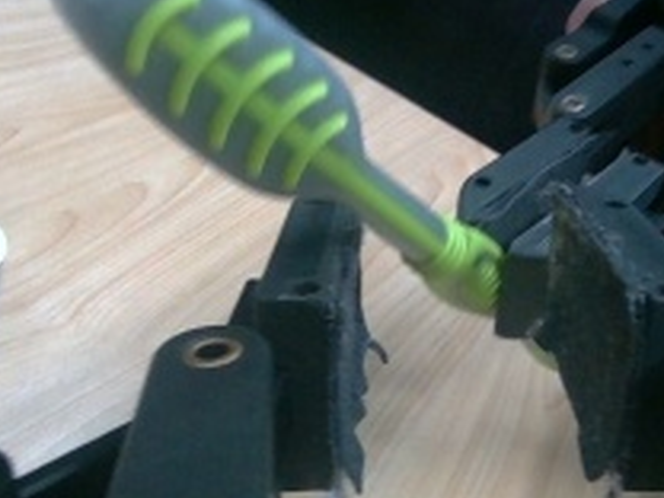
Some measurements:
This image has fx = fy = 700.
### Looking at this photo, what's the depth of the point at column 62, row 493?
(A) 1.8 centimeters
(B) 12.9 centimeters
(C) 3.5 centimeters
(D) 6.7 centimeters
(D) 6.7 centimeters

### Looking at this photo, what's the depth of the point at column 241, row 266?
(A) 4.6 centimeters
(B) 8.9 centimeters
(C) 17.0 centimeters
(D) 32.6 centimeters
(D) 32.6 centimeters

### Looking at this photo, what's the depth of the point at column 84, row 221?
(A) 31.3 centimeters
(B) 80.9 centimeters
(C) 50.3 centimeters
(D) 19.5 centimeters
(A) 31.3 centimeters

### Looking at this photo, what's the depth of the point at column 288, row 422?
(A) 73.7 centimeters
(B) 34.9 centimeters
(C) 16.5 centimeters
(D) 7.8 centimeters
(D) 7.8 centimeters

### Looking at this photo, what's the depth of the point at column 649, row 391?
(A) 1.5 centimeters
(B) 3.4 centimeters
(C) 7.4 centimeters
(C) 7.4 centimeters

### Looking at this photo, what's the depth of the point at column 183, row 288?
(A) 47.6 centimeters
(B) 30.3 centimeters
(B) 30.3 centimeters

